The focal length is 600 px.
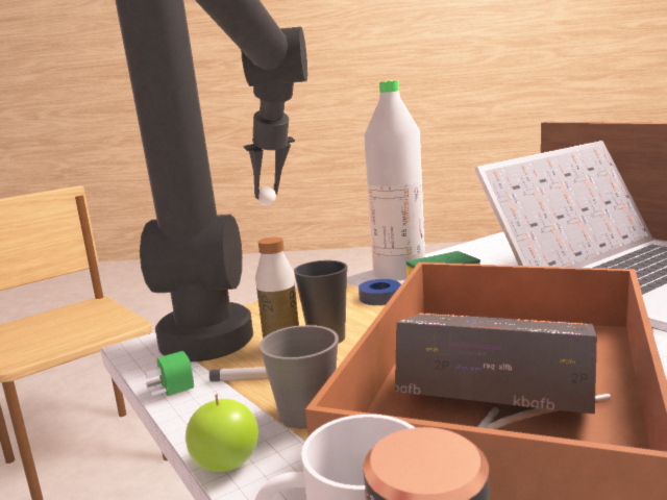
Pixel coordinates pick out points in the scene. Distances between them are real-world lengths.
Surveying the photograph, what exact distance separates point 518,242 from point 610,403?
0.349 m

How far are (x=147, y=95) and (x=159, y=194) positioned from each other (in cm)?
11.3

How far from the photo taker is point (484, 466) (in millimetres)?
311

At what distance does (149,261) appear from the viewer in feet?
2.356

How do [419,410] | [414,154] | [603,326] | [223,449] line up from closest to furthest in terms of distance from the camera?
[223,449] → [419,410] → [603,326] → [414,154]

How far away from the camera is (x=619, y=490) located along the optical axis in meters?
0.392

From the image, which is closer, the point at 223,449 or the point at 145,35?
the point at 223,449

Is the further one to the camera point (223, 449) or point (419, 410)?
point (419, 410)

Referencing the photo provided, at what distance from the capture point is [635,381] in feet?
1.975

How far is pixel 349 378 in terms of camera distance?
1.774 ft

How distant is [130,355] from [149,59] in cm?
36.9

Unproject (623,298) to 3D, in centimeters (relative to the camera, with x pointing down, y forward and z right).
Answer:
(5.8, 71.6, 34.7)

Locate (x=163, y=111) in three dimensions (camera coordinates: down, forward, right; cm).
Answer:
(-15.4, 66.7, -18.9)

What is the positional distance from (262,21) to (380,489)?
0.775 meters

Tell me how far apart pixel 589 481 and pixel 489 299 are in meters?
0.391

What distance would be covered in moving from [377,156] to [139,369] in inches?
18.20

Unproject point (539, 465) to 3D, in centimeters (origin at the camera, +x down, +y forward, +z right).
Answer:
(14.6, 40.7, 14.0)

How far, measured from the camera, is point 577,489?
0.402 m

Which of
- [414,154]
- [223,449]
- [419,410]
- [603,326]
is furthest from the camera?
[414,154]

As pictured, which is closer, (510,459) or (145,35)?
(510,459)

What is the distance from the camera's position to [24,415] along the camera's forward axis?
2263 mm

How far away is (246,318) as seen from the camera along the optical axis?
0.772 metres

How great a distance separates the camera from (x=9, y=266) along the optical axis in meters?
1.881
